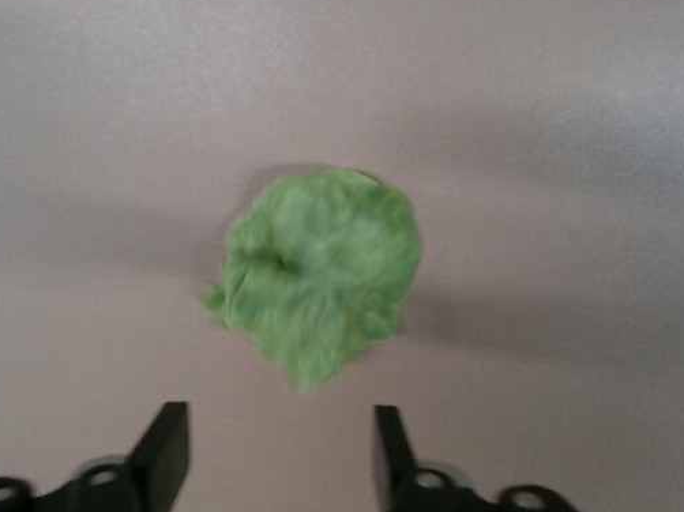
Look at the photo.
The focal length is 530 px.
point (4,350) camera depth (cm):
33.3
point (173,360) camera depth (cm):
32.5
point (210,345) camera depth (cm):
32.0
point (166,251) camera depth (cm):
30.3
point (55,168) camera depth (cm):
29.3
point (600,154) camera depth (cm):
27.1
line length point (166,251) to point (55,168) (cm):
7.9
